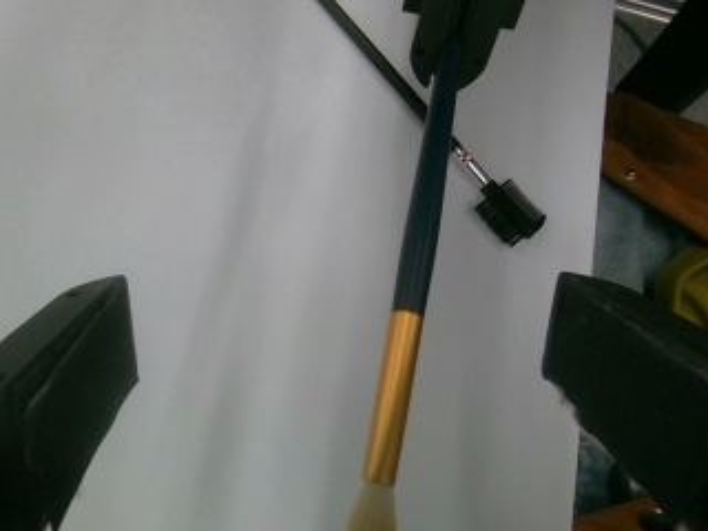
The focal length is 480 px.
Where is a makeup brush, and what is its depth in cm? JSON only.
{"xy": [507, 213], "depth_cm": 20.7}
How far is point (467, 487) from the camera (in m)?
0.182
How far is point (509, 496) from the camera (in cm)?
18.3
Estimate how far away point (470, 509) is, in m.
0.180
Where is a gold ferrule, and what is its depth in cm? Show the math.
Location: (397, 370)
Edges: (377, 484), (408, 312)
Span in the image = √((408 − 377)² + (484 − 312)²) = 175 px
Actual span ≈ 3.8 cm
Depth = focal length × actual span / span in the image = 480 × 3.8 / 175 = 10.4 cm
